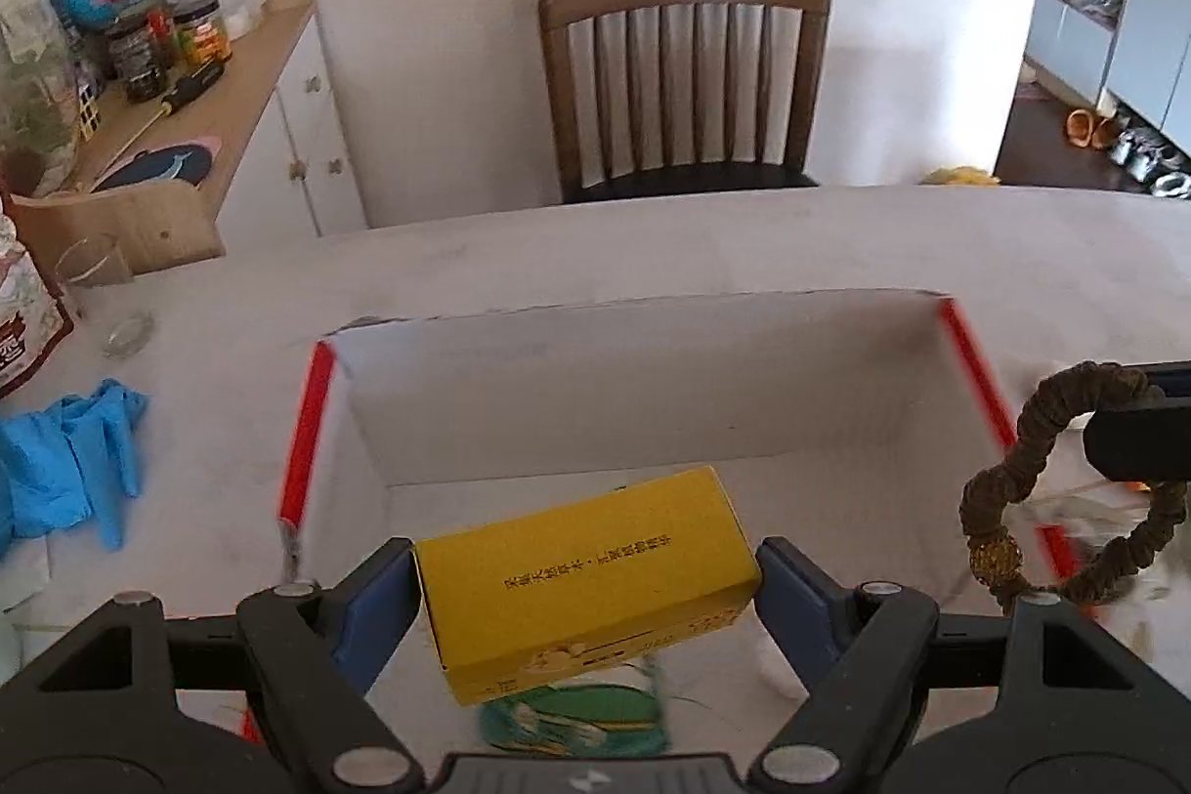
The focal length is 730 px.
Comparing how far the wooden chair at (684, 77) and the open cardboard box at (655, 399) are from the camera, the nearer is the open cardboard box.
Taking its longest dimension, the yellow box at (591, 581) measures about 0.07m.
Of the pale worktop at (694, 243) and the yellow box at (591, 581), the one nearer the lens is the yellow box.
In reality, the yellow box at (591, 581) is 0.04m wide.
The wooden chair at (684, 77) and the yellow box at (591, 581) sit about 1.08m from each other.
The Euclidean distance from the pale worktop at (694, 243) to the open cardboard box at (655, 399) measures 0.20m.
